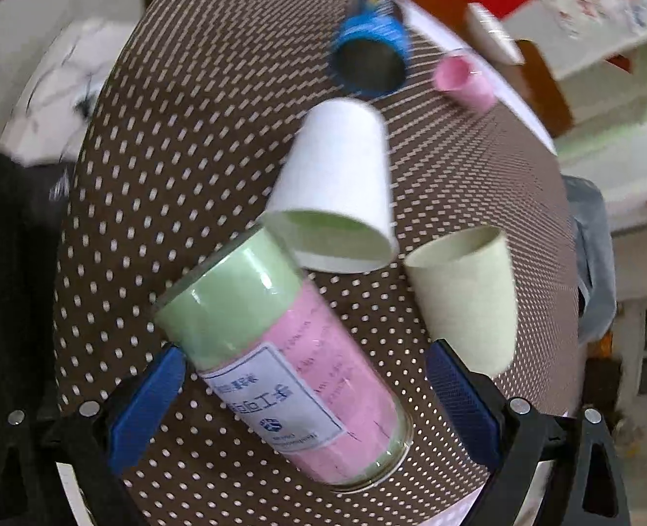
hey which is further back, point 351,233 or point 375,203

point 351,233

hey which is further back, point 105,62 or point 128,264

point 105,62

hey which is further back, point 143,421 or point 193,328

point 193,328

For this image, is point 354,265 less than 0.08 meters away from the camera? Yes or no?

no

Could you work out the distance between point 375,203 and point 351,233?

0.044 meters

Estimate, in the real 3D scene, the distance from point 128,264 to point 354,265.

0.131 meters

